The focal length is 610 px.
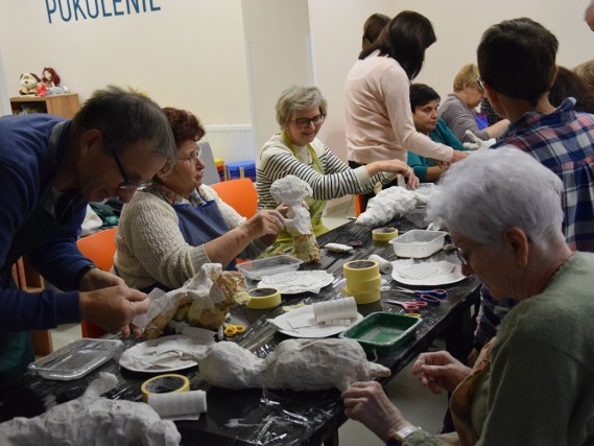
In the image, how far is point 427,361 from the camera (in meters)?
1.62

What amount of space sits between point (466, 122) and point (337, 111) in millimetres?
1677

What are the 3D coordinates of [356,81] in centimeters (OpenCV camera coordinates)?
(37, -89, 382)

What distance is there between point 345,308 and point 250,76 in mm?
4454

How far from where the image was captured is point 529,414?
1053 mm

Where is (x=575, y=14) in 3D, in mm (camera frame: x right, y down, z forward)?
(2877, -2155, 6231)

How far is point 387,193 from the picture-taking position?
305cm

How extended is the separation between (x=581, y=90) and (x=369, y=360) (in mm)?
1224

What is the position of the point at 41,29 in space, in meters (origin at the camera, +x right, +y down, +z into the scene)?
(-3.50, -2.65, 8.39)

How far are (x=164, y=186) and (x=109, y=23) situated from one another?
20.1 feet

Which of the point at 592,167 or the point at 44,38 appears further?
the point at 44,38

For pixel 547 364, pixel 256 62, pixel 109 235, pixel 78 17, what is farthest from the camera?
pixel 78 17

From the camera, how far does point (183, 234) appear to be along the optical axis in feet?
7.80

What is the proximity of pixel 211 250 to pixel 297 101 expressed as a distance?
110 cm

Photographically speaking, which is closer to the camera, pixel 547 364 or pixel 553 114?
pixel 547 364

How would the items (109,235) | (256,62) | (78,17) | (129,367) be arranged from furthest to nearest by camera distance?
(78,17)
(256,62)
(109,235)
(129,367)

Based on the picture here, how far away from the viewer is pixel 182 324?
1.81m

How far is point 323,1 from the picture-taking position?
19.0ft

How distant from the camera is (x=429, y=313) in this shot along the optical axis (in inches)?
74.3

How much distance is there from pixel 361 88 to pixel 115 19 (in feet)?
16.1

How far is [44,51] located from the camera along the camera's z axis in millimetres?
8488

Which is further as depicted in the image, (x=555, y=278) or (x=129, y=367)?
(x=129, y=367)

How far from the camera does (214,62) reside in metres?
7.09
